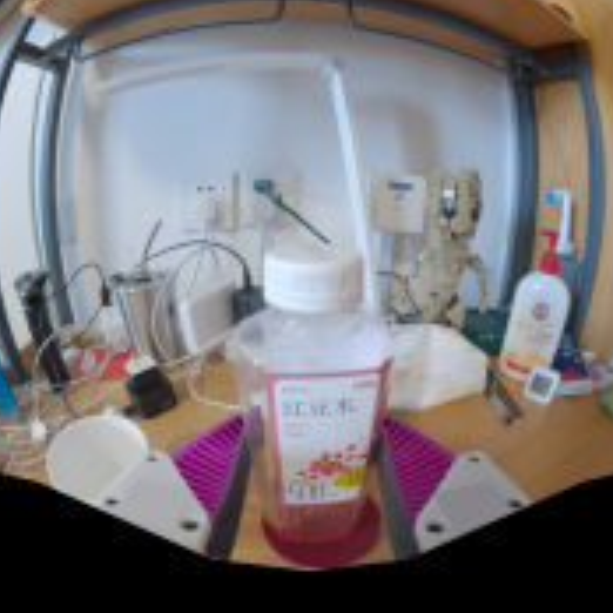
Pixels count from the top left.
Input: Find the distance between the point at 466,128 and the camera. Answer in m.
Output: 0.408 meters
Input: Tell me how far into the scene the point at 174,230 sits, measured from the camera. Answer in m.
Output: 0.423 meters
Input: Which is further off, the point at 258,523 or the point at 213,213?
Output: the point at 213,213
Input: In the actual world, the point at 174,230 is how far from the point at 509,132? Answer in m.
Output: 0.615 meters
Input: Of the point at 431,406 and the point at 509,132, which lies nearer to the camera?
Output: the point at 431,406
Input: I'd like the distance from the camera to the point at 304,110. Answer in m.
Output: 0.383 meters
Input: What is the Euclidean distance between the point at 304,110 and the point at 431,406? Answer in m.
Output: 0.424 meters
